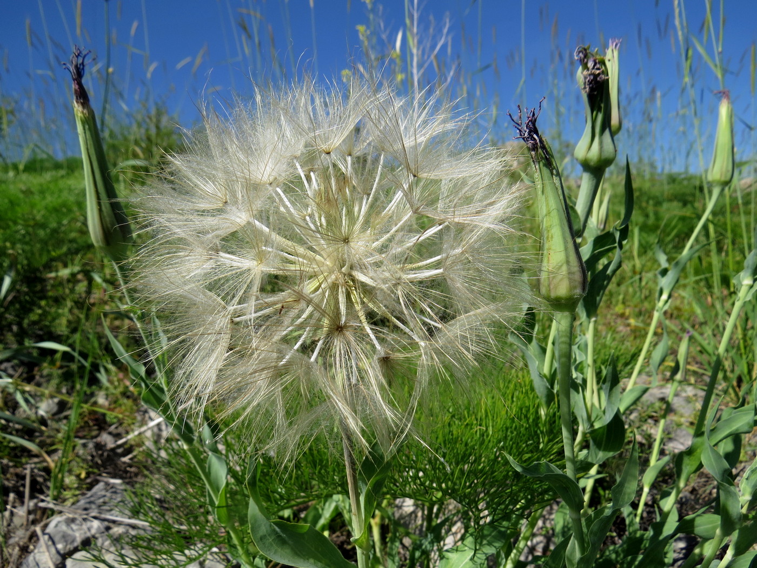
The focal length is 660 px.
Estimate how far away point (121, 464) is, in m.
0.325
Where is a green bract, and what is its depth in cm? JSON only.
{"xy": [98, 172], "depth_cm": 18.3}
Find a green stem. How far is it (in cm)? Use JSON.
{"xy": [566, 409], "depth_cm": 15.9}
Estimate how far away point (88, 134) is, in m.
0.182
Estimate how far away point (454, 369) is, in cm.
16.9
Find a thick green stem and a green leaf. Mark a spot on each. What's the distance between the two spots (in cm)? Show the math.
Thick green stem: pixel (663, 422), depth ≈ 23.2 cm
Green leaf: pixel (370, 490), depth ≈ 17.0 cm
Difference across the image ≈ 10.2 cm
Depth difference = 23.2 − 17.0 = 6.2 cm
Total distance = √(difference across the image² + depth difference²) = √(10.2² + 6.2²) = 11.9 cm
